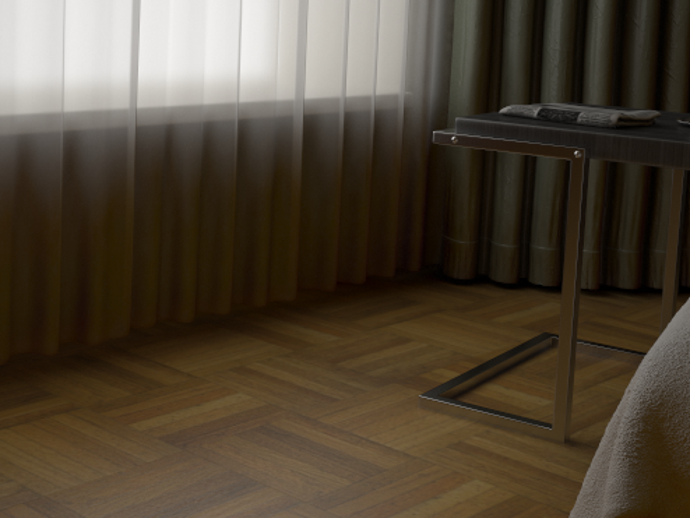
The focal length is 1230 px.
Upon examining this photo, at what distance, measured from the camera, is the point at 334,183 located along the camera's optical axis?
110 inches

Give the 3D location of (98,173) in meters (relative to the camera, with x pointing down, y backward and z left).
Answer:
(-0.16, -2.29, 0.46)

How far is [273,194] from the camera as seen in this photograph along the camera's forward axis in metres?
2.67

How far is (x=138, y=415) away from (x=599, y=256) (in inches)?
55.0

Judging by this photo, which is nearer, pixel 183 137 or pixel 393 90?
pixel 183 137

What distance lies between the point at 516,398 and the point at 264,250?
2.19 ft

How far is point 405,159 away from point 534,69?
0.40 meters

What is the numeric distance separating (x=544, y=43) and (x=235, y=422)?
1391mm

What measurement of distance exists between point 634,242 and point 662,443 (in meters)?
1.81

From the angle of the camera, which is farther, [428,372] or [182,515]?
[428,372]

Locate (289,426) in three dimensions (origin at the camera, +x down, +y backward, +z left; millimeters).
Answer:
(279, -2099, 93)

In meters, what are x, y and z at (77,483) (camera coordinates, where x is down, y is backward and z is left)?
(0.33, -1.82, 0.39)

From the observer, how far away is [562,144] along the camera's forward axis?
2021mm

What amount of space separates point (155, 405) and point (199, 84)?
66 cm

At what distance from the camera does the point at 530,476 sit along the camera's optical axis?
1942 millimetres

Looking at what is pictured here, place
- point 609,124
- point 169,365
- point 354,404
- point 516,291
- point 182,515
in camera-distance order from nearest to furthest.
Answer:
point 182,515 → point 609,124 → point 354,404 → point 169,365 → point 516,291

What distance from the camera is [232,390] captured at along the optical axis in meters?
2.27

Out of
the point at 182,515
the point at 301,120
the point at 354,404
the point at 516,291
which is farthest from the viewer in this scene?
the point at 516,291

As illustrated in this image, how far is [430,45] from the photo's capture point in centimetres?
297

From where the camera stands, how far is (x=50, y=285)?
88.8 inches

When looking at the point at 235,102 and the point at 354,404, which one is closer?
the point at 354,404

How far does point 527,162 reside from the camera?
3.12 metres

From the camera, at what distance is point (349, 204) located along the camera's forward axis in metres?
2.91
